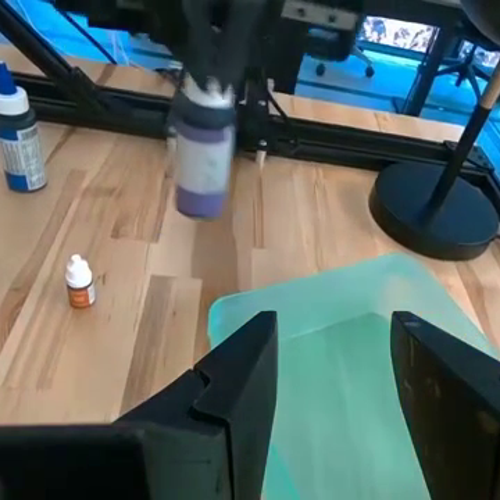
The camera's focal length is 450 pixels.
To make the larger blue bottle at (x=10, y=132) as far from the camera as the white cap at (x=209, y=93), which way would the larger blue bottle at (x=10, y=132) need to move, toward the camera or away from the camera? Toward the camera.
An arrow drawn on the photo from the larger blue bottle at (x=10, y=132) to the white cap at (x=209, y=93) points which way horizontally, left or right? Right.
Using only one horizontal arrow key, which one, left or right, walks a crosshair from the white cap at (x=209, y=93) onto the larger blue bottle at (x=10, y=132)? Left.
